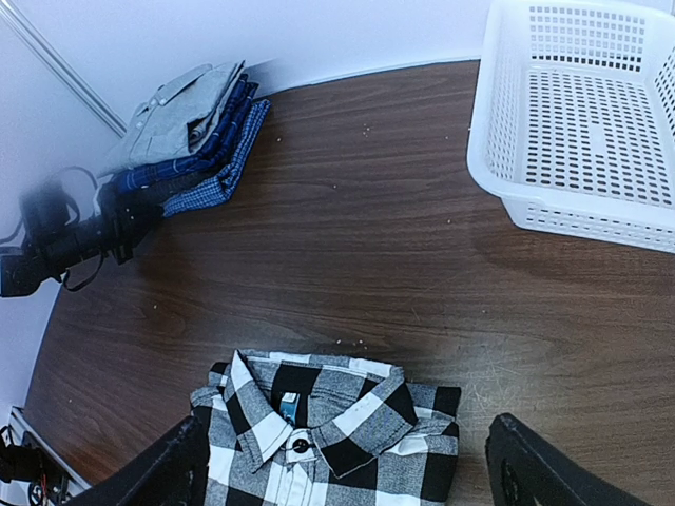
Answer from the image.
Going by the picture, should the white plastic lattice basket at (x=573, y=136) be shifted left or right to make it more off-centre?
(1) left (2) right
-> 2
Which half of the photo should I crop off to remove the part of the white plastic lattice basket at (x=573, y=136), right or left?
(1) right (2) left
-> 1
